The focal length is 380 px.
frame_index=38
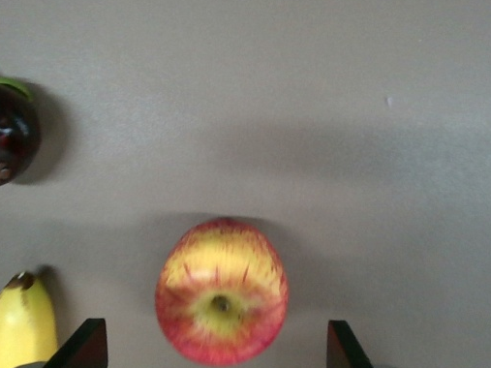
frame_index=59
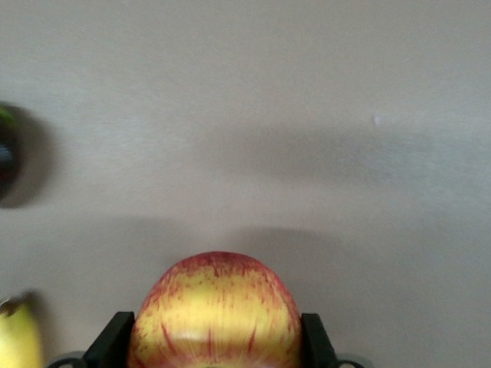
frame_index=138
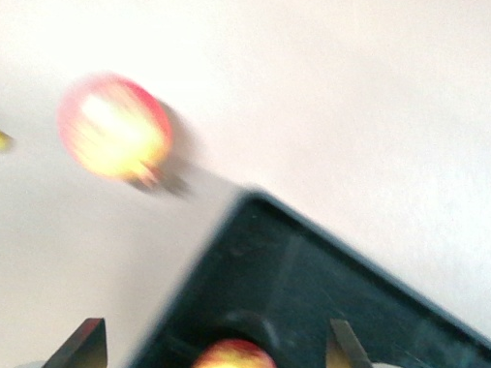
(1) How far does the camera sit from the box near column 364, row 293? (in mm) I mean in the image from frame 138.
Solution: 311 mm
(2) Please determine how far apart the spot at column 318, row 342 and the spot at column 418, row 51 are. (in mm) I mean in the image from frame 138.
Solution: 254 mm
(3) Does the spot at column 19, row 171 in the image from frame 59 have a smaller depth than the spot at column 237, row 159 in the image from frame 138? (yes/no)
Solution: Yes
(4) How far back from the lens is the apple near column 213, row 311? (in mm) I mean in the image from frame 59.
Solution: 125 mm
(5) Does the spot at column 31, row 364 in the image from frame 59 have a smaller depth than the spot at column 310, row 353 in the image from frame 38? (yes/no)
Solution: Yes
